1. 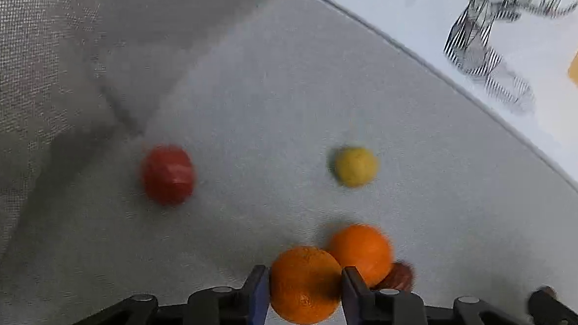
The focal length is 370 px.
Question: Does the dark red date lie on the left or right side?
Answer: Right.

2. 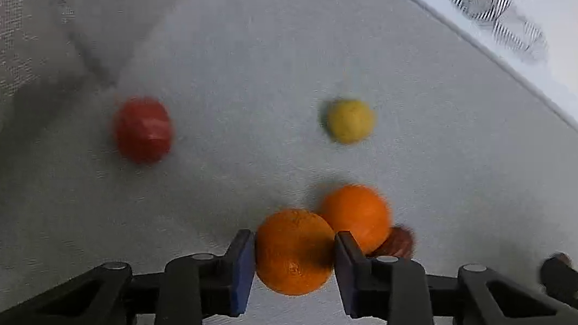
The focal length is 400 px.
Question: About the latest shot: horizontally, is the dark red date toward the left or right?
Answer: Right.

